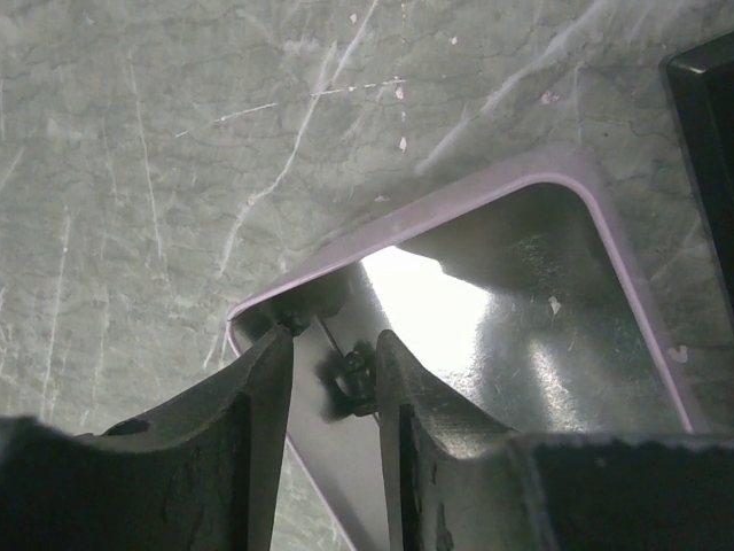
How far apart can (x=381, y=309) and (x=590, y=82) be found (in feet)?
0.333

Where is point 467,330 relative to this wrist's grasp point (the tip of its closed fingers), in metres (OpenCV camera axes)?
(0.046, 0.001, 0.030)

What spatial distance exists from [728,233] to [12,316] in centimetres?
36.3

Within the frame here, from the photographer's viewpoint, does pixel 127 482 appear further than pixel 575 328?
No

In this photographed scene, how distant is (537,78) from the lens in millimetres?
144

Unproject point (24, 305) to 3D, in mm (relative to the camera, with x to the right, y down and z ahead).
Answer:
(-208, 18, 292)

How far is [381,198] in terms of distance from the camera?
0.578 feet

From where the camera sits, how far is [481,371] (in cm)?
18.3

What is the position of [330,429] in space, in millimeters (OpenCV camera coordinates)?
(-14, 58, 185)

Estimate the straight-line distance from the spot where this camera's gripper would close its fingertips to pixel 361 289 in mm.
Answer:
44

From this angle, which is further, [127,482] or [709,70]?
[709,70]

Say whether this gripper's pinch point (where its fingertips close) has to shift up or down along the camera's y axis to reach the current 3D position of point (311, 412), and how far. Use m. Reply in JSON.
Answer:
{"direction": "down", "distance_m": 0.031}

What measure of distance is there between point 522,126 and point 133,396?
25.2 centimetres

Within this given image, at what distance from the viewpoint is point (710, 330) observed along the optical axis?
14.9cm

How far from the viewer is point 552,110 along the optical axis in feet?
0.476

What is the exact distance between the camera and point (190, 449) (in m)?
0.061

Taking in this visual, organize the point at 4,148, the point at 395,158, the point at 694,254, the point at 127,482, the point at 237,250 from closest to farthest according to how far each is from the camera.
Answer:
the point at 127,482 → the point at 694,254 → the point at 395,158 → the point at 237,250 → the point at 4,148

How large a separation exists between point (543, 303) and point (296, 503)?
0.173m

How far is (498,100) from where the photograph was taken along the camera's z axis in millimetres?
150

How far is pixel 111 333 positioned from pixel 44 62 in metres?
0.137

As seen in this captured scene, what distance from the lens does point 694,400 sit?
15.7 centimetres

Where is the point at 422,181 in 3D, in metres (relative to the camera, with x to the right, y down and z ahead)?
(0.019, -0.032, 0.168)

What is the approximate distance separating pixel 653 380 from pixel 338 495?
0.113 m

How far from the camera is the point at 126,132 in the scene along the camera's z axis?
0.693 feet

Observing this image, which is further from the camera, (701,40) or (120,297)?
(120,297)

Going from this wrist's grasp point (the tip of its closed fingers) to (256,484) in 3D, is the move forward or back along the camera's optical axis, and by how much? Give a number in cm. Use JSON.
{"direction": "back", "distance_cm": 5.7}

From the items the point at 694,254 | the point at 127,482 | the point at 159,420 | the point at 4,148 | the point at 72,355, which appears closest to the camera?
the point at 127,482
